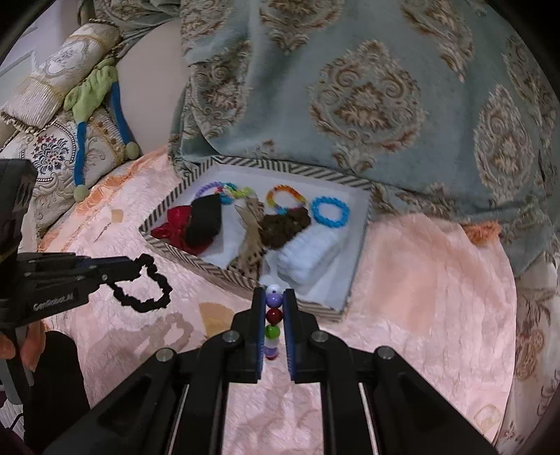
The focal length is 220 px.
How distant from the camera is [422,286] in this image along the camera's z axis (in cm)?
22.5

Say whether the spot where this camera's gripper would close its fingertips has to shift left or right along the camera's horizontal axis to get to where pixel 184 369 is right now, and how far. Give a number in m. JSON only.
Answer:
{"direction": "left", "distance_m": 0.032}

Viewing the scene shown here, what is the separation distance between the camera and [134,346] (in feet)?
0.662

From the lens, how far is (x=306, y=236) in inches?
10.15

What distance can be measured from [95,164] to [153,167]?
1.120 feet

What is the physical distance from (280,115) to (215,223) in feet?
0.811

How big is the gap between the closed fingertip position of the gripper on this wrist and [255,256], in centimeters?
12.7

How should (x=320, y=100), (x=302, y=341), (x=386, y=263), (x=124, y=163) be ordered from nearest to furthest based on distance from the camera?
(x=302, y=341) → (x=386, y=263) → (x=320, y=100) → (x=124, y=163)

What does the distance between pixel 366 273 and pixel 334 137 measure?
23.3 cm

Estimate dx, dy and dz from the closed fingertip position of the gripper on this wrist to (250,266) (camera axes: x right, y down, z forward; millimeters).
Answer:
(-26, -3, 128)

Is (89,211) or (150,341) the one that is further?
(89,211)

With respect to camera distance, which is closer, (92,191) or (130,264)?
(130,264)

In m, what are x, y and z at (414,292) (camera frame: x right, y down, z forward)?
(0.183, 0.067, 0.222)

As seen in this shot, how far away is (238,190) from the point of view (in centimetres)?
37.9

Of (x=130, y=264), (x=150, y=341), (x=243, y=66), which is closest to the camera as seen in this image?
(x=130, y=264)

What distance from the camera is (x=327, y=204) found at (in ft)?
1.096

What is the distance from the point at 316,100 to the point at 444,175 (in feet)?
0.847

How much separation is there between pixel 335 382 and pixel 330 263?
0.217 m

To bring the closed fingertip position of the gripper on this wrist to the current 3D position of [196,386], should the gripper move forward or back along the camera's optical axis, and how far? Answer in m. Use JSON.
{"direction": "back", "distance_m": 0.079}

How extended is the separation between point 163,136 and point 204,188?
1.367ft

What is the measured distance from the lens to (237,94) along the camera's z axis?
39.1 cm

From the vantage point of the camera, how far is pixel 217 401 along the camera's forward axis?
0.150 feet

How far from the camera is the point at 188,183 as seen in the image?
38.8cm

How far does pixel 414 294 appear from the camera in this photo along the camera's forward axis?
0.220m

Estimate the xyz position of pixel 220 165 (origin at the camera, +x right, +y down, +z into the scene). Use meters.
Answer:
(-0.107, -0.155, 0.427)

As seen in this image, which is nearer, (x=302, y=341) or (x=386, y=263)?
(x=302, y=341)

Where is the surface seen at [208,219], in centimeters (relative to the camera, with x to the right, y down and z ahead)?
(-8.8, -2.8, 29.5)
